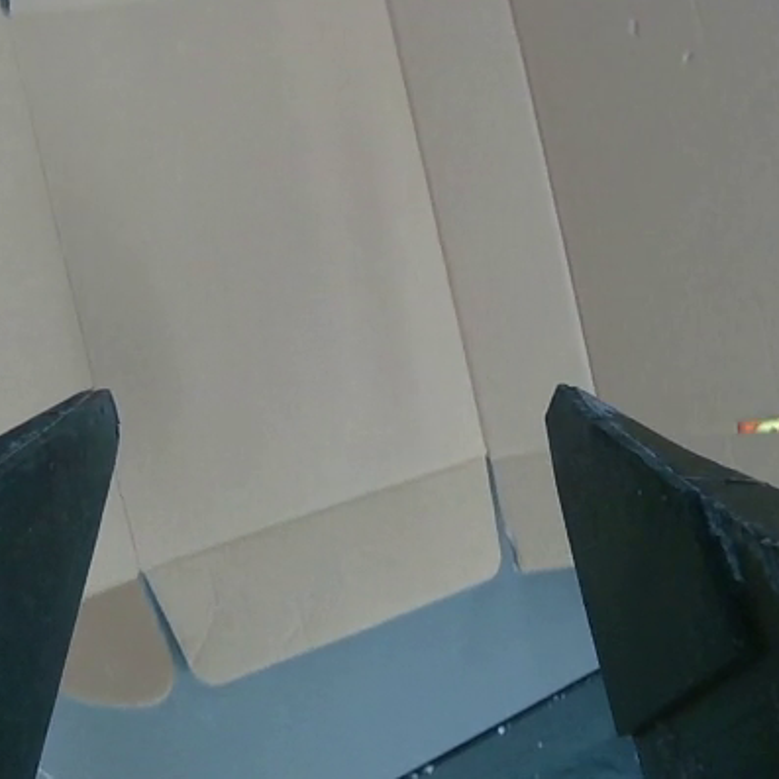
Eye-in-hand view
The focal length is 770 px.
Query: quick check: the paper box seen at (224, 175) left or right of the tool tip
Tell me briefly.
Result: From what I can see, left.
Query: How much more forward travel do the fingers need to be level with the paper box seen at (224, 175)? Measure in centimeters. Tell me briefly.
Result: That'd be 21.4cm.
